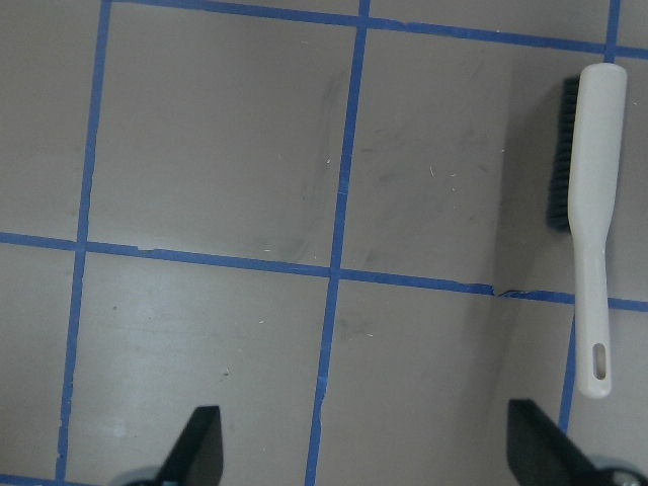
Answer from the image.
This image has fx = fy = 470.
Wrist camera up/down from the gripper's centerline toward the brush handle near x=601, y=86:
up
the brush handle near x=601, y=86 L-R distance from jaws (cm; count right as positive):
21.7
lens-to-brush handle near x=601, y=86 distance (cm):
39.2
